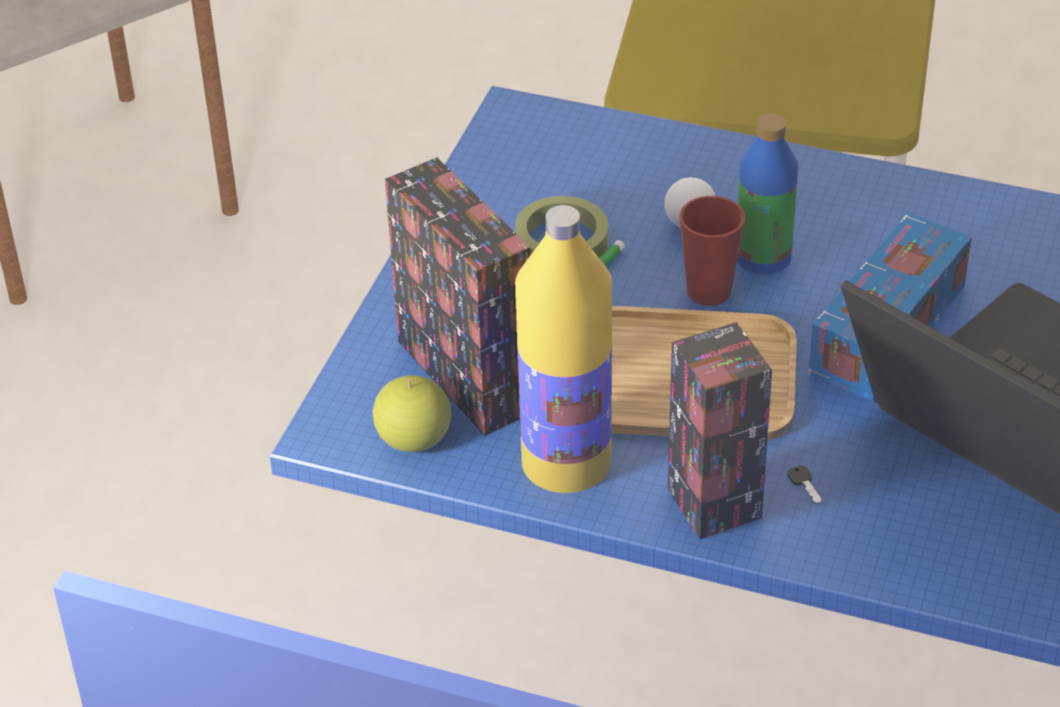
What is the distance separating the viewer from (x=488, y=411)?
2.26 metres

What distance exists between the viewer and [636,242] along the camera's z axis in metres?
2.49

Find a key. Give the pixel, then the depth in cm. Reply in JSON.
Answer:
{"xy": [804, 479], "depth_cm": 222.4}

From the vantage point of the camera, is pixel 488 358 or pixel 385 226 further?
pixel 385 226

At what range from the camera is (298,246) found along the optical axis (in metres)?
3.71

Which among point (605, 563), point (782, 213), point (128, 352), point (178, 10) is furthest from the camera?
point (178, 10)

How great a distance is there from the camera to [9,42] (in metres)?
3.35

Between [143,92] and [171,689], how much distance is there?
2.25 m

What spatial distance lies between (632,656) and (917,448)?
0.91 m

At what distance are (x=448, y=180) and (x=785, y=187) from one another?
372 mm

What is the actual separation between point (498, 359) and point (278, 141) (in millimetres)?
1774

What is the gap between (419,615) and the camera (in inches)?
123.43

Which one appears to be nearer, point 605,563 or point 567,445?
point 567,445

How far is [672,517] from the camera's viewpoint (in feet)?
7.21

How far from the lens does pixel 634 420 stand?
2290 millimetres

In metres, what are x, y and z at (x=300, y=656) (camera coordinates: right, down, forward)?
(-0.183, 0.242, 1.834)

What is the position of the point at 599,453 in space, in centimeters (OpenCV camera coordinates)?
(6.6, 9.6, 220.4)

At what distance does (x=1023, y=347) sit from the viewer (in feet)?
7.68
